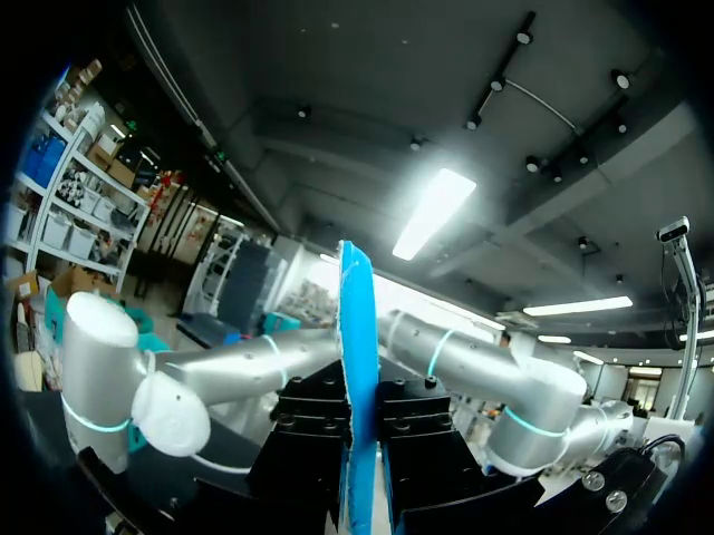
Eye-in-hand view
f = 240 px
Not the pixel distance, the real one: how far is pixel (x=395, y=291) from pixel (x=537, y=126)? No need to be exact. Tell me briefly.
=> I get 391 centimeters.
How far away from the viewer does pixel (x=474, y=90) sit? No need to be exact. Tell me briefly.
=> 120 centimeters from the camera.
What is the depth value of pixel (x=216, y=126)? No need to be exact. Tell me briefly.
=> Its depth is about 197 centimeters.
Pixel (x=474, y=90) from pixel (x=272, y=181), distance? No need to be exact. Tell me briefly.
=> They're about 312 centimeters apart.
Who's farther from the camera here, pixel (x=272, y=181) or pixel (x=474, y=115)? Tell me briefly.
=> Farther: pixel (x=272, y=181)
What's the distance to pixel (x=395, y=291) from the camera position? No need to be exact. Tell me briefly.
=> That's 471 centimeters.
